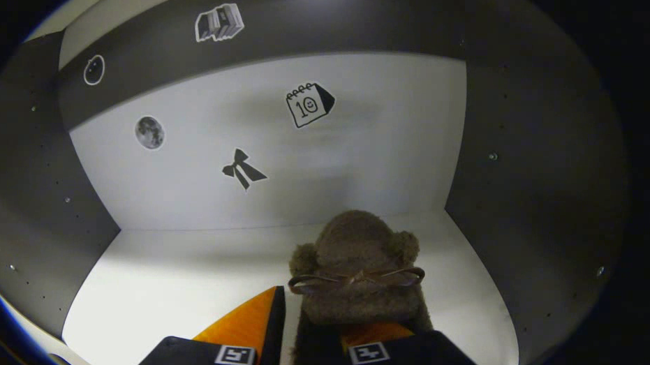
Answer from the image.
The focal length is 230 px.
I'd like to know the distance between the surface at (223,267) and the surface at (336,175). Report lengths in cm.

16.2 cm.

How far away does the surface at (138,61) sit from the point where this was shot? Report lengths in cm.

13.2 cm.

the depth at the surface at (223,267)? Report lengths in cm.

20.0 cm.

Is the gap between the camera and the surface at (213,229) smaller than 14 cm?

Nope.

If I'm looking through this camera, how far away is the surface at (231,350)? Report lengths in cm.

5.5 cm.

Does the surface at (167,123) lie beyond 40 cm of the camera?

Nope.

